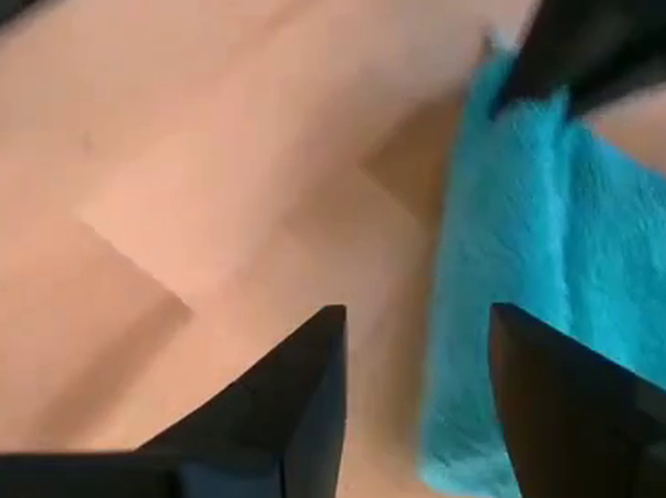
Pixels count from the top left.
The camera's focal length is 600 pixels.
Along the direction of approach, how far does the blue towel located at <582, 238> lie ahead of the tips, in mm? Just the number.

104

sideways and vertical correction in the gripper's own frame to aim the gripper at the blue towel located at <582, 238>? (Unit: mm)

69 right / 22 down

